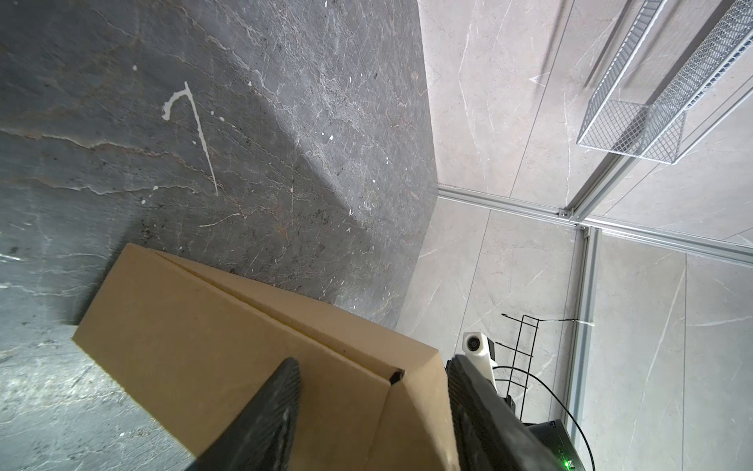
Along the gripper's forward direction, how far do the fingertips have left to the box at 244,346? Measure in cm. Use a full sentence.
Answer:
Ignoring sideways offset, the box at 244,346 is ahead of the fingertips along the approach axis by 1.3 centimetres.
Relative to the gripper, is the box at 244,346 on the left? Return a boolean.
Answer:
True
